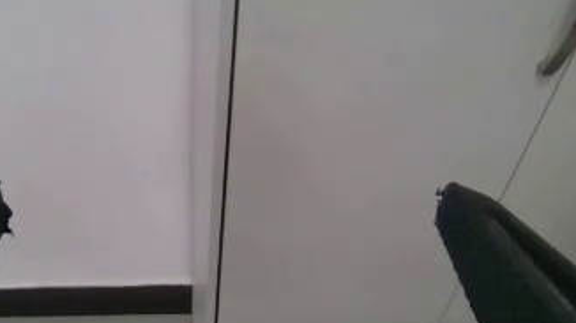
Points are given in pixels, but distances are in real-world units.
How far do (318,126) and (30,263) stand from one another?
0.655m

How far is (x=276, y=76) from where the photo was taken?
469mm

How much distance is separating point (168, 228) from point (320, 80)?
53.5 centimetres

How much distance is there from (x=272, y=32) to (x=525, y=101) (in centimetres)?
23.5

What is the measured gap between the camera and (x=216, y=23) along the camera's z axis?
436 mm

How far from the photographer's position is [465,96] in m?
0.523

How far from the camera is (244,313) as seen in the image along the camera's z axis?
2.119ft

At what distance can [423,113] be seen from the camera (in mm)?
524

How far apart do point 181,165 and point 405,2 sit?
0.489 meters

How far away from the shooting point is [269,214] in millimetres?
558

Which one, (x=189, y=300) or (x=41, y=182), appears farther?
(x=189, y=300)

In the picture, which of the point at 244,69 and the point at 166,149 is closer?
the point at 244,69

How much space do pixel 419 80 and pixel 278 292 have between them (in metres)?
0.271

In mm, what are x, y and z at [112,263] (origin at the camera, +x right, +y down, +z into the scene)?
(-307, 177, 957)

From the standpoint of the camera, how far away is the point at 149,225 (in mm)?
921

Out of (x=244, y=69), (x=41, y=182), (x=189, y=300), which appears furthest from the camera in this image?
(x=189, y=300)

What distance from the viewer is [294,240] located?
0.587 m

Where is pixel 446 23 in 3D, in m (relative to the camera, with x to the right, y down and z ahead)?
(0.115, -0.102, 0.477)

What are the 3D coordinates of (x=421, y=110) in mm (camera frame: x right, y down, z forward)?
(108, -41, 521)

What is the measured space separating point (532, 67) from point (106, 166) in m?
0.569

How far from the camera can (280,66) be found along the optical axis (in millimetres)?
464

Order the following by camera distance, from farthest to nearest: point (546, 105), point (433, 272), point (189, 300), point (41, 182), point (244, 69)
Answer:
point (189, 300) → point (41, 182) → point (433, 272) → point (546, 105) → point (244, 69)

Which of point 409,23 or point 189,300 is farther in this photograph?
point 189,300
